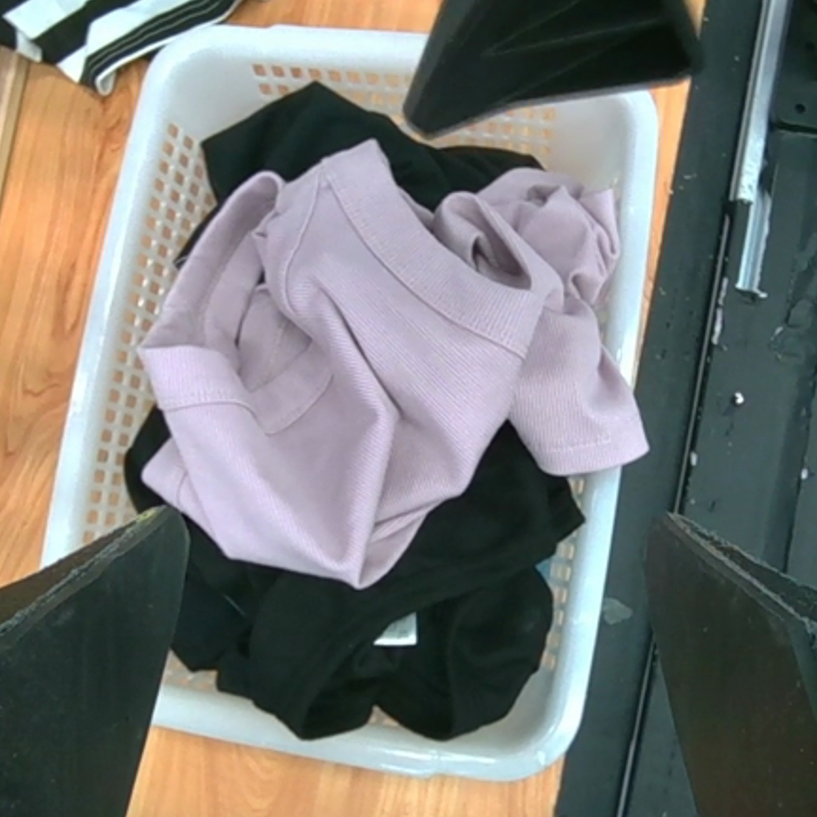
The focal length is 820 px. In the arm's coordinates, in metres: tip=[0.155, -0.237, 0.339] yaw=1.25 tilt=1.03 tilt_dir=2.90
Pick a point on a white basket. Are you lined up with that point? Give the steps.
White basket: at (229, 65)
Spot straight below the gripper: (477, 543)
Error right in the picture ≈ -0.131 m
Error up in the picture ≈ 0.246 m
Picture right, in the arm's axes = (cos(yaw), sin(yaw)) = (cos(1.25), sin(1.25)) = (0.315, 0.949)
Picture up, in the arm's axes = (-sin(yaw), cos(yaw)) = (-0.949, 0.315)
Move = error right × picture right + error up × picture up = -0.131 × (0.315, 0.949) + 0.246 × (-0.949, 0.315) = (-0.275, -0.047) m
Goal = tip + move = (0.155, -0.237) + (-0.275, -0.047) = (-0.120, -0.284) m
Length of the move = √((-0.275)² + (-0.047)²) = 0.279 m
Lined up (within 0.02 m)? 0.279 ≥ 0.02, so no
